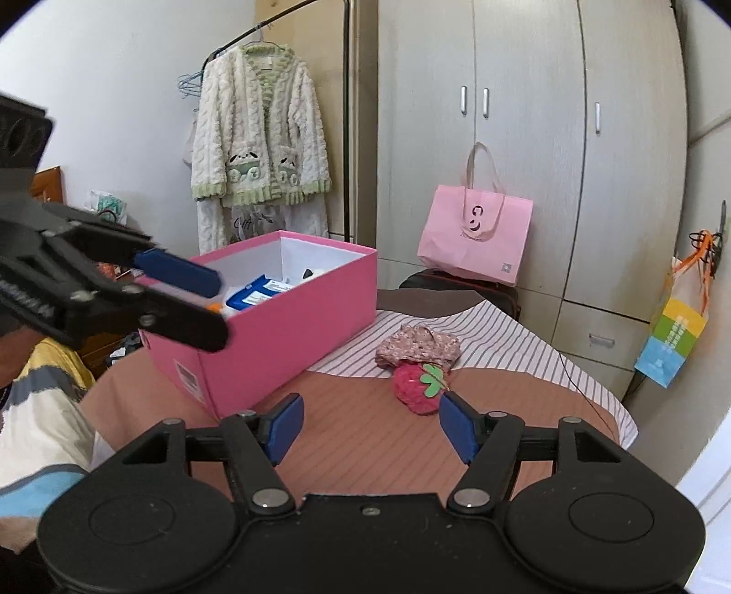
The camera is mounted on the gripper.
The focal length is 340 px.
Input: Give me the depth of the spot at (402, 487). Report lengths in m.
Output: 0.261 m.
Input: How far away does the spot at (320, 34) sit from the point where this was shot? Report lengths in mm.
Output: 1077 mm.
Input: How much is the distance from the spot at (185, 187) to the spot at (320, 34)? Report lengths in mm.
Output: 1000 mm.
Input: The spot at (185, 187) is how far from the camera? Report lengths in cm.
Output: 146.9 cm.
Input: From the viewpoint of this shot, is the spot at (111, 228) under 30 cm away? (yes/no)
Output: Yes.
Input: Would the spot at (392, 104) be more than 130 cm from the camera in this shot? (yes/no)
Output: No.
